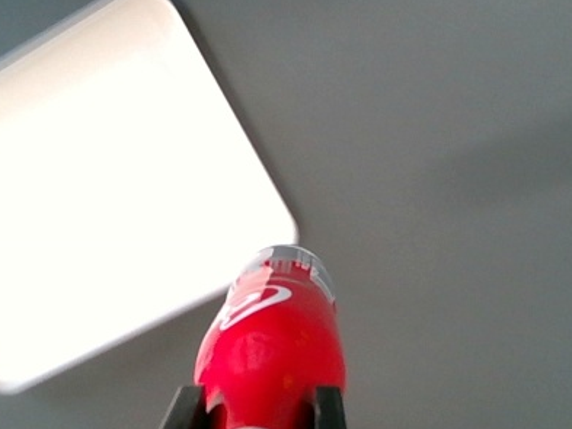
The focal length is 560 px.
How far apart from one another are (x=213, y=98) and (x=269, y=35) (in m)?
0.070

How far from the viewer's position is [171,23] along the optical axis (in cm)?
46.4

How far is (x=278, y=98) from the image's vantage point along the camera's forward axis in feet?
1.577

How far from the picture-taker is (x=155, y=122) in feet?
1.599

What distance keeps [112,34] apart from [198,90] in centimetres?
8.4

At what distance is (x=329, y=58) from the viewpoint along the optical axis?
1.544 feet

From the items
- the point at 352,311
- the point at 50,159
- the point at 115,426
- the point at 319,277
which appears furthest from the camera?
the point at 115,426

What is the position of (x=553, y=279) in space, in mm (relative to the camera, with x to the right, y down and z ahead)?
(250, 61, 520)

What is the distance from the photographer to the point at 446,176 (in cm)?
49.6

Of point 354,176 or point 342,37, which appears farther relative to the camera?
point 354,176

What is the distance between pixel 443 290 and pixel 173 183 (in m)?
0.268

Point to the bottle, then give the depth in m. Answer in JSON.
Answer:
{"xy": [265, 341], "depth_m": 0.154}

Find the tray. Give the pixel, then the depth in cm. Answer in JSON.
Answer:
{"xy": [56, 186], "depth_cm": 50.7}

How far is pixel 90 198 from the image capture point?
509 mm

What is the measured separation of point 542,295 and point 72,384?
18.57 inches

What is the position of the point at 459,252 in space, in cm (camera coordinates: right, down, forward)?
(15.9, 3.5, 51.5)

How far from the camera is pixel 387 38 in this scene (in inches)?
18.29

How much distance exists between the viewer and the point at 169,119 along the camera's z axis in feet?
1.597

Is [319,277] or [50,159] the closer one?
[319,277]
